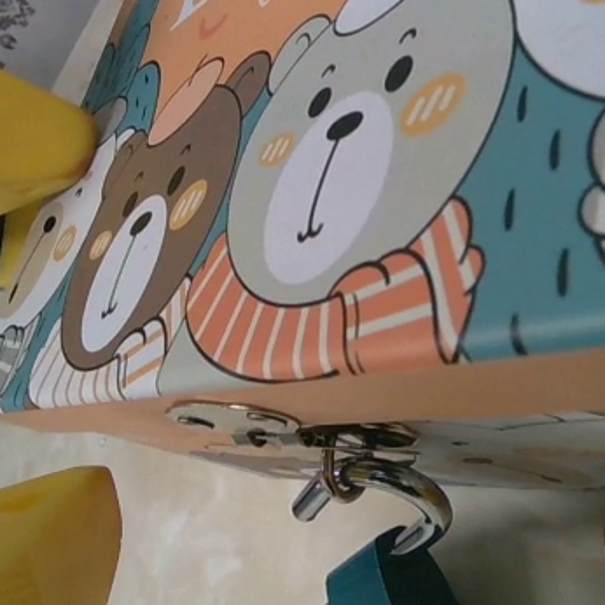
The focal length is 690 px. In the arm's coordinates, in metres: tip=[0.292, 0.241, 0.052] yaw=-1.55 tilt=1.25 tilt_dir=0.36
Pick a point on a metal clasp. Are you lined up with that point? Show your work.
Metal clasp: pixel (259, 424)
Spot straight below the gripper: (395, 510)
Error right in the image ≈ -0.002 m
Error up in the image ≈ 0.006 m
Image right, in the arm's axes = (cos(yaw), sin(yaw)) = (cos(-1.55), sin(-1.55)) = (0.021, -1.000)
Image up, in the arm's axes = (-sin(yaw), cos(yaw)) = (1.000, 0.021)
Move = error right × image right + error up × image up = -0.002 × (0.021, -1.000) + 0.006 × (1.000, 0.021) = (0.006, 0.002) m
Target = tip + move = (0.292, 0.241) + (0.006, 0.002) = (0.298, 0.243) m
Distance to move = √(0.006² + 0.002²) = 0.006 m
Lined up (within 0.02 m)? 0.006 < 0.02, so yes
